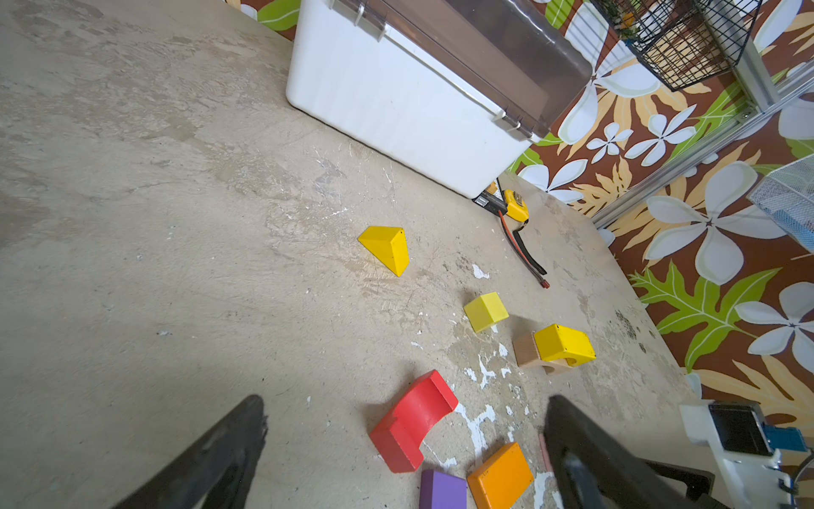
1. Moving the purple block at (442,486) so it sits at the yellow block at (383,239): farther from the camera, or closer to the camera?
farther
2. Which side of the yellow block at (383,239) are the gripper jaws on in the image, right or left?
right
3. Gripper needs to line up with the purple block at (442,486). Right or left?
right
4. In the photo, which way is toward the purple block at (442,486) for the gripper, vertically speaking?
down
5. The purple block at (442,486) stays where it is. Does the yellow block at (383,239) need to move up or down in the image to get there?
down
